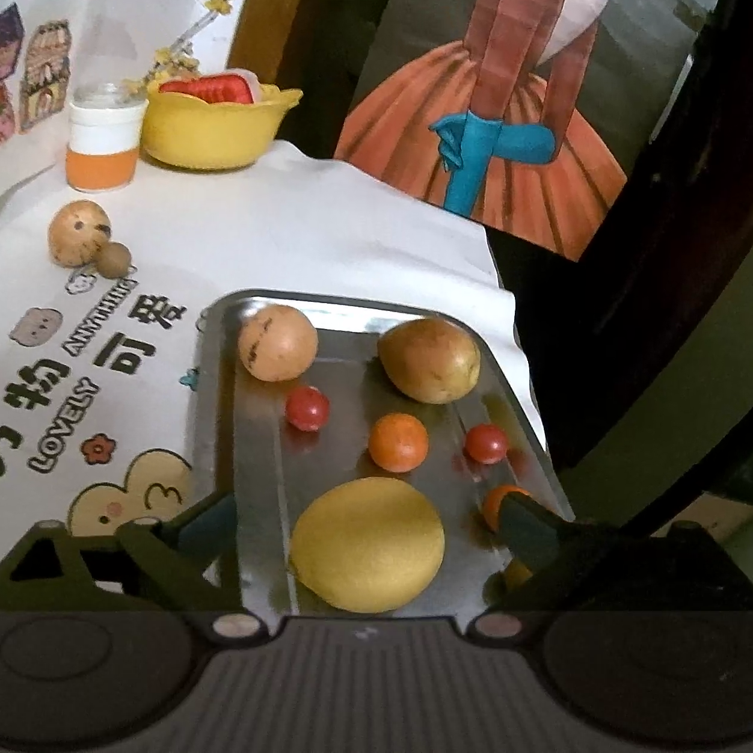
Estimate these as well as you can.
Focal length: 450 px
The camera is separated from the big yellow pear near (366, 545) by 15.8 cm.
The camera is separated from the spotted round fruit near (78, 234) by 26.0 cm.
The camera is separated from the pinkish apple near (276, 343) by 24.8 cm.
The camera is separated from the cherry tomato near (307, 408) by 23.9 cm.
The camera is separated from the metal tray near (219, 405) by 22.8 cm.
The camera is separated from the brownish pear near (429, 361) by 26.0 cm.
